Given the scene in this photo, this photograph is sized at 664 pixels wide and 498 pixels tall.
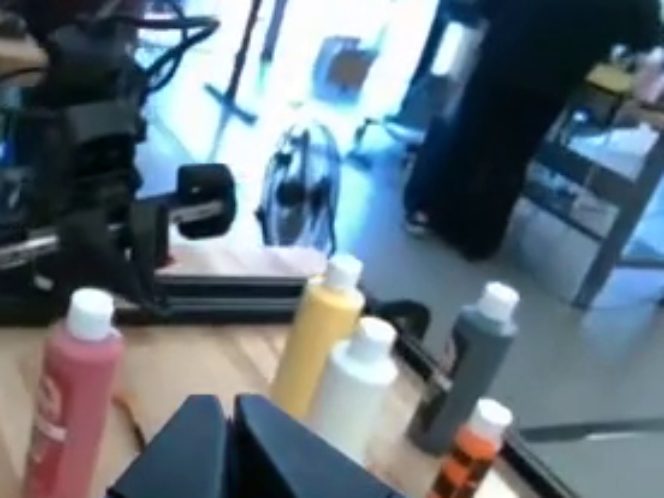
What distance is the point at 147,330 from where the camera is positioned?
77.0 cm

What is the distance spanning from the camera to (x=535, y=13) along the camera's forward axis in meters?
3.263

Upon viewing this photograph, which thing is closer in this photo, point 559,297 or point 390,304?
point 390,304

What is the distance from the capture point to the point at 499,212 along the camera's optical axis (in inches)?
148.78

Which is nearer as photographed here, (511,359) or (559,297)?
(511,359)

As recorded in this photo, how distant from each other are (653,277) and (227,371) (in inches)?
143.05

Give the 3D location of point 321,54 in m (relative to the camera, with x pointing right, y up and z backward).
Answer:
(-0.098, 1.256, -5.247)

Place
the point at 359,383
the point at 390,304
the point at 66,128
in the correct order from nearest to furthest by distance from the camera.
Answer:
the point at 66,128 → the point at 359,383 → the point at 390,304

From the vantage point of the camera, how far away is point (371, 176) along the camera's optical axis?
461.9cm

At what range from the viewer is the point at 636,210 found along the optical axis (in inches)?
138.56

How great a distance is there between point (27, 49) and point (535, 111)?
242.3cm

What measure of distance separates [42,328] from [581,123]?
356.4 centimetres

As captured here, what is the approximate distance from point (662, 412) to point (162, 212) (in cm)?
273.2

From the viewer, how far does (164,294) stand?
0.807 m

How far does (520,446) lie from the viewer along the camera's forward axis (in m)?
0.768

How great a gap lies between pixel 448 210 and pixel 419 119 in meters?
1.184

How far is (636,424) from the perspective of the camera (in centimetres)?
278.4

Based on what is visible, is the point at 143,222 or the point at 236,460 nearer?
the point at 236,460

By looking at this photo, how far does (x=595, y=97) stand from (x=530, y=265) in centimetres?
79.3

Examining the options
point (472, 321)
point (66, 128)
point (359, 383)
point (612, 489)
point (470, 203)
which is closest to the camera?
point (66, 128)

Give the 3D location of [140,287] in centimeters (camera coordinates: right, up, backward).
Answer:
(-13.5, -2.7, -53.7)

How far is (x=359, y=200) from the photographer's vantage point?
4.157 metres

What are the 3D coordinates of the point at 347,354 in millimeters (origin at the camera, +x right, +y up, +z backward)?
(9, -75, -560)
